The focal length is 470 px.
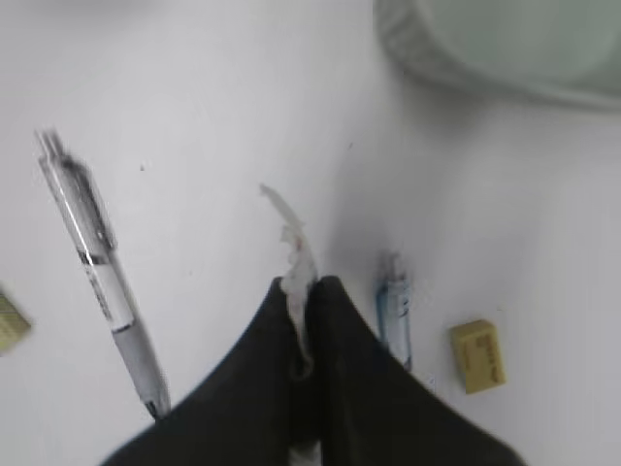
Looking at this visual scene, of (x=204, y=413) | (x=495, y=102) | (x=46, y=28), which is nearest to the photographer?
(x=204, y=413)

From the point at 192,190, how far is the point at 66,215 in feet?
0.177

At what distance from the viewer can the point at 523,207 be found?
0.237 m

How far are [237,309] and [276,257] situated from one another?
3.2 centimetres

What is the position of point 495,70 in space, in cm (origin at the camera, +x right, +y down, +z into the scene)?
(8.4, -6.6, 21.9)

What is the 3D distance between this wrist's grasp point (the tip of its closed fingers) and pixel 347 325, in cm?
3.0

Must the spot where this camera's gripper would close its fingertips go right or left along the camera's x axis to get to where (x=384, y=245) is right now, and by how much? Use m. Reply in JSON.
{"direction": "right", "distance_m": 0.037}

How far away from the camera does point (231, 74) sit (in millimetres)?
208

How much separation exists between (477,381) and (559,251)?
78 millimetres

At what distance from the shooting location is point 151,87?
206 millimetres

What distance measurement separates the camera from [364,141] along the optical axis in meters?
0.221

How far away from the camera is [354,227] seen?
0.231 m

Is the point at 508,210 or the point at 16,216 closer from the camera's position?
the point at 16,216

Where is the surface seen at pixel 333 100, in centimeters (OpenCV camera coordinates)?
(1.0, -5.2, 21.5)

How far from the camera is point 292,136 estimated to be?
0.217m

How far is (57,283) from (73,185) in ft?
0.162

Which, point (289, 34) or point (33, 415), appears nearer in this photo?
point (289, 34)

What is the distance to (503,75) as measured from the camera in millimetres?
220

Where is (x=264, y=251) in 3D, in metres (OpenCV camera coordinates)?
(-0.023, 0.018, 0.229)

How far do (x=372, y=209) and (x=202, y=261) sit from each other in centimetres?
8.5

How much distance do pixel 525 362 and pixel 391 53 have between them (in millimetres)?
176

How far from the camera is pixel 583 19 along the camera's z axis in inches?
8.58

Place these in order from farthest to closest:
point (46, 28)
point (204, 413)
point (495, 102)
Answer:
point (495, 102) → point (46, 28) → point (204, 413)

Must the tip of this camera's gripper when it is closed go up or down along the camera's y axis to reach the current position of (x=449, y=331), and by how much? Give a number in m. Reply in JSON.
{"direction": "down", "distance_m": 0.035}

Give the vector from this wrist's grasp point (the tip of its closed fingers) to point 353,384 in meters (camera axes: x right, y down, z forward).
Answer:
(0.008, 0.001, -0.047)

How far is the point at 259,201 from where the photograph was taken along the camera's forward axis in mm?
223
